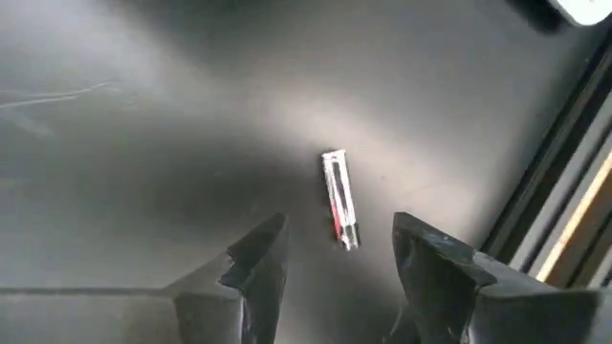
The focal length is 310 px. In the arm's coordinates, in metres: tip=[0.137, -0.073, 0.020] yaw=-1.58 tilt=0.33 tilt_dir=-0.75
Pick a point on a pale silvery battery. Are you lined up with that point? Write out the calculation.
Pale silvery battery: at (335, 158)
Where the gripper would land: (318, 209)
Gap right in the picture: about 0.008 m
Gap up in the picture: about 0.022 m
Picture right, in the arm's axes = (cos(yaw), sin(yaw)) = (cos(-1.58), sin(-1.58)) = (-0.009, -1.000)
Picture up, in the arm's axes = (-sin(yaw), cos(yaw)) = (1.000, -0.009)
Move = gap right * picture right + gap up * picture up = 0.008 * (-0.009, -1.000) + 0.022 * (1.000, -0.009) = (0.022, -0.008) m
Target = tip + move = (0.137, -0.073) + (0.022, -0.008) = (0.159, -0.081) m
Distance to move = sqrt(0.022^2 + (-0.008)^2) = 0.023 m
Lined up (within 0.02 m)? 0.023 >= 0.02, so no
